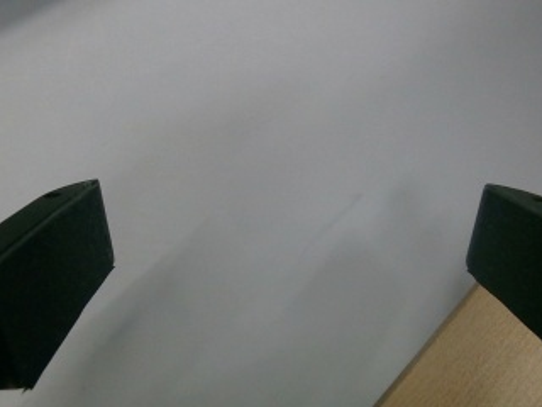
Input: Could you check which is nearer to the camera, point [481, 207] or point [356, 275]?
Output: Point [481, 207] is in front.
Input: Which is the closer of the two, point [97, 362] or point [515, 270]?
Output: That would be point [515, 270].
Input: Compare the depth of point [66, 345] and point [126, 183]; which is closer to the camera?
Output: The nearer one is point [66, 345].
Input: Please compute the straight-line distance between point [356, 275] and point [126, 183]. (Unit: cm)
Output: Best guess: 8.4 centimetres.
